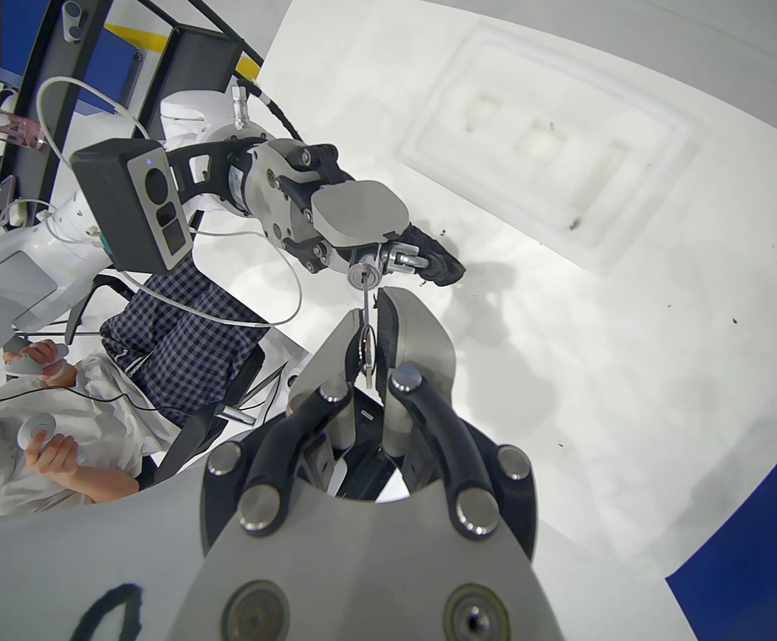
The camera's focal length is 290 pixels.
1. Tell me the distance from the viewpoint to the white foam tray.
about 36.0 centimeters
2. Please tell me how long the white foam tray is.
about 34.0 centimeters
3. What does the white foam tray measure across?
about 22.5 centimeters
